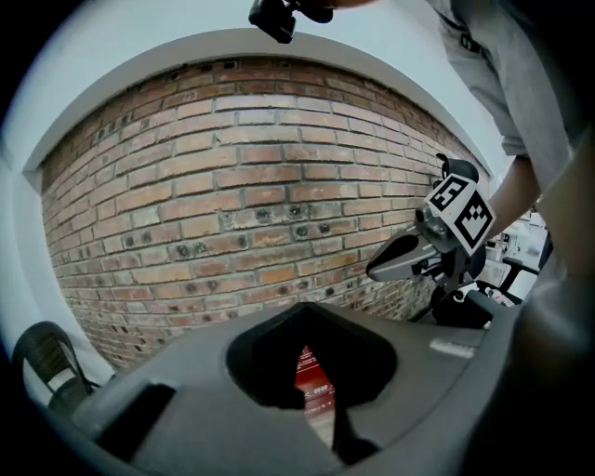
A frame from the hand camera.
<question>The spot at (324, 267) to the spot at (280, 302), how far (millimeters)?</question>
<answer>It's about 194 millimeters.</answer>
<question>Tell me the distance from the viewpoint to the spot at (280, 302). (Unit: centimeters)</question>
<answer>44.6 centimeters from the camera.</answer>
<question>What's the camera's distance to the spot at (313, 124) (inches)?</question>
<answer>About 14.3 inches from the camera.</answer>
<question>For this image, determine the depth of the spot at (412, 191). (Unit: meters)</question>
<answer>Somewhere near 0.532 meters.</answer>
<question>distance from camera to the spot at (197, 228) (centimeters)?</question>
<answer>Maybe 33.4 centimeters.</answer>
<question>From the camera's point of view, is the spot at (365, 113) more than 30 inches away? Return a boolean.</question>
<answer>False</answer>
